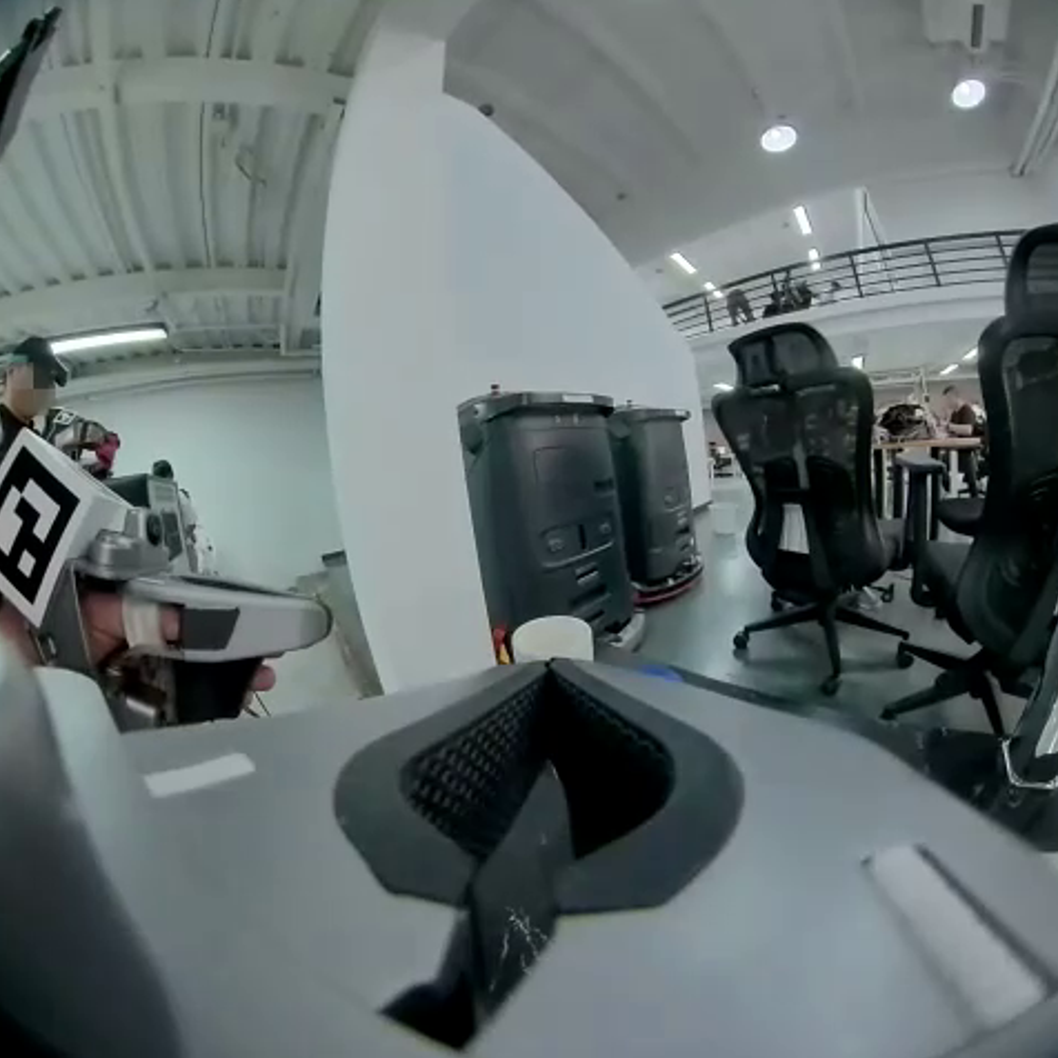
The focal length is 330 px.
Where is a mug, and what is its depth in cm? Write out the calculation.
Position in the image: (554, 639)
Edge pixels: (511, 641), (591, 636)
Size in the image = √((591 − 511)² + (641 − 636)²) = 80 px
True size ≈ 8.2 cm
Depth = focal length × true size ÷ size in the image = 330 × 8.2 ÷ 80 = 33.8 cm
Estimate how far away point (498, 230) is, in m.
1.637
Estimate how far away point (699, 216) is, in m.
4.265
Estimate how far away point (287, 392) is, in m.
3.094
